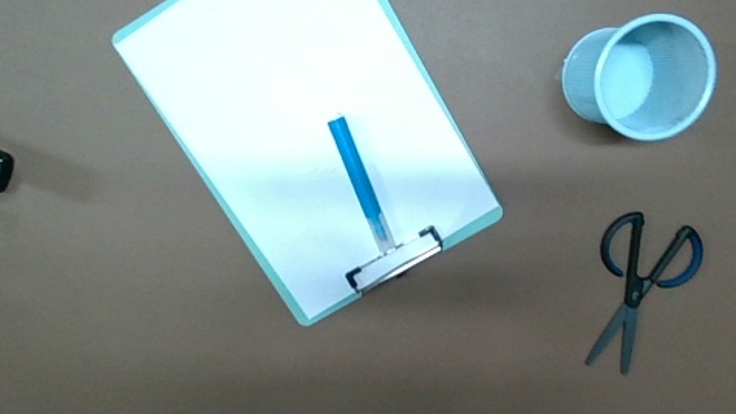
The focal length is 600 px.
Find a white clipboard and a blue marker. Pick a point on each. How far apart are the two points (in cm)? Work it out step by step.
White clipboard: at (272, 68), depth ≈ 51.8 cm
Blue marker: at (359, 183), depth ≈ 53.3 cm
Gap in the image plane ≈ 12.3 cm
Depth gap = 53.3 - 51.8 = 1.5 cm
Straight-line distance = sqrt(gap in the image plane^2 + depth gap^2) = sqrt(12.3^2 + 1.5^2) = 12.4 cm
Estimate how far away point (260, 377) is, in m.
0.590
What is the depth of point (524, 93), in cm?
53.0
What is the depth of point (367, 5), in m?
0.508
